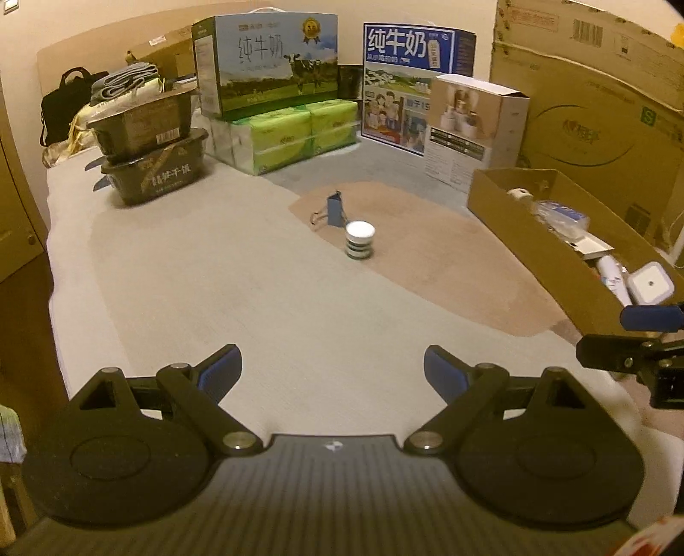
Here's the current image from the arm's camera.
distance from the blue binder clip at (334, 210) to the white carton at (474, 128) is roughly twenty-six centimetres
Measured end to end, the small white-lidded jar at (359, 240) is approximately four centimetres.
The span of the small white-lidded jar at (359, 240) from edge to edge is three centimetres.
Measured from the camera, the small white-lidded jar at (359, 240) is thirty-four centimetres away.
